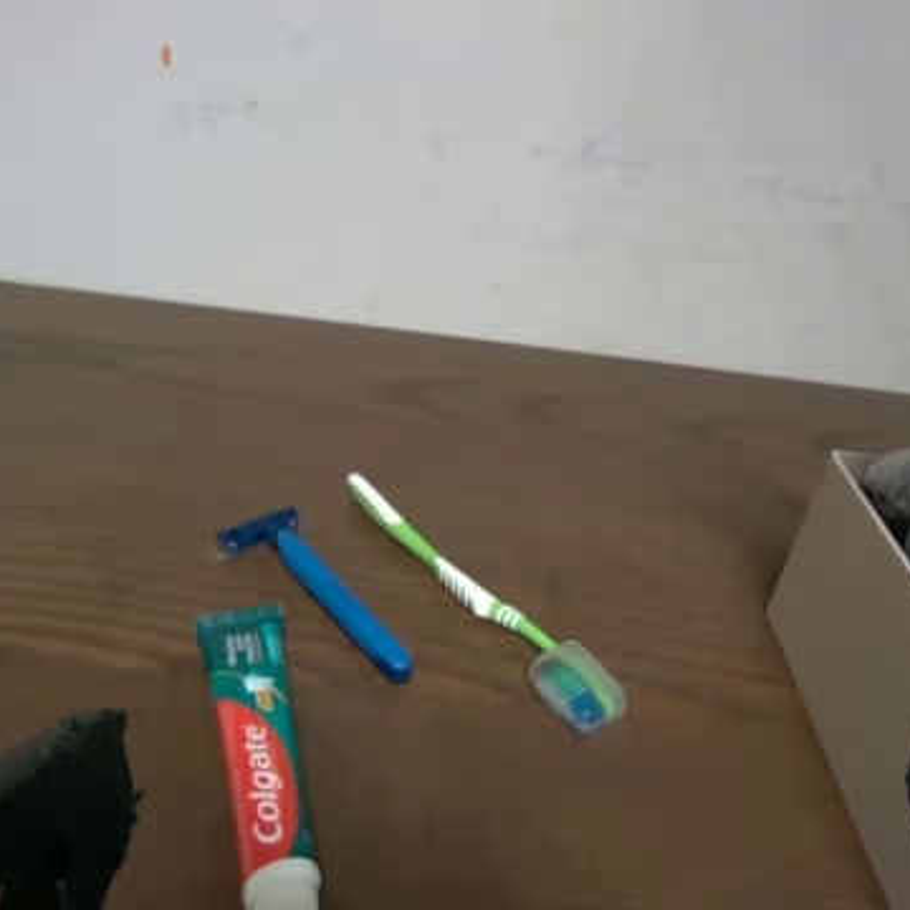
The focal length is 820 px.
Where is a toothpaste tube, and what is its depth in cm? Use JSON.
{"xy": [238, 635], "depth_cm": 31.9}
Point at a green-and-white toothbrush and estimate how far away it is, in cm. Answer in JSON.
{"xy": [577, 683], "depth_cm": 31.8}
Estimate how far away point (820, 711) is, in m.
0.329
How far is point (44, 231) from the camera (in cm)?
57.5
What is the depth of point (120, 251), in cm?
58.3
